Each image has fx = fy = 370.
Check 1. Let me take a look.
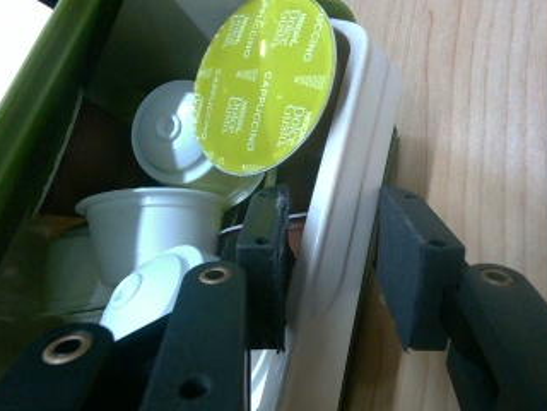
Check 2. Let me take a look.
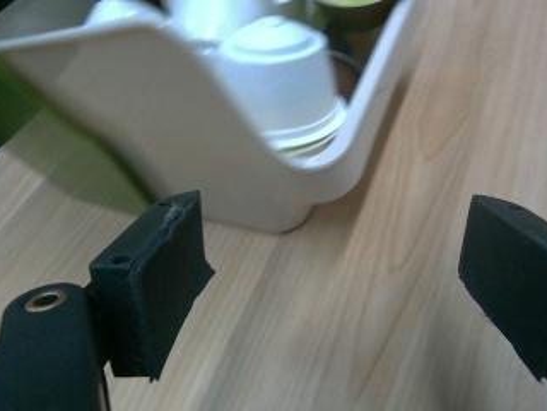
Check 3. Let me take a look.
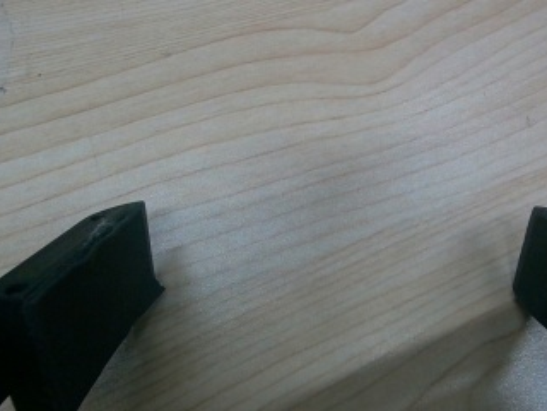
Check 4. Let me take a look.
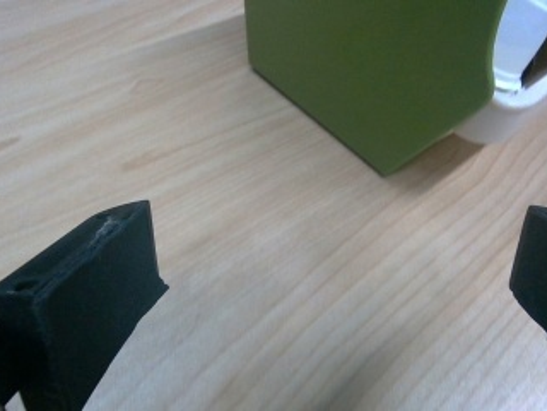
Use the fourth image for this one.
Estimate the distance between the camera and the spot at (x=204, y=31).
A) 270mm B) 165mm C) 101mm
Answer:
A
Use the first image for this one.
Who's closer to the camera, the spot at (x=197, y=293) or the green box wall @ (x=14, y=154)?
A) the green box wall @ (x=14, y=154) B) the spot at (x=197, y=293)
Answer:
B
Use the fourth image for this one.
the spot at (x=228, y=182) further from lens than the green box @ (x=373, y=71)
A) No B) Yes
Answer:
B
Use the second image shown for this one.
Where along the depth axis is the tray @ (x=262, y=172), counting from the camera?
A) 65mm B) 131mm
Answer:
B
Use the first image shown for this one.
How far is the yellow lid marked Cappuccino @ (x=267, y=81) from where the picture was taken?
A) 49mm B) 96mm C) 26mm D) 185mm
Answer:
B
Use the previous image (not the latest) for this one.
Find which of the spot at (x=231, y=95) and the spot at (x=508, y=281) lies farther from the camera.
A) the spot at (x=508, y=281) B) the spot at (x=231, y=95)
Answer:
B
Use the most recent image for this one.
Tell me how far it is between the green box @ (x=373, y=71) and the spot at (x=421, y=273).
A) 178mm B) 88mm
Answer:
B
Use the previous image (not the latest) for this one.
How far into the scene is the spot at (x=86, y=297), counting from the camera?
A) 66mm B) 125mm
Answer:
A
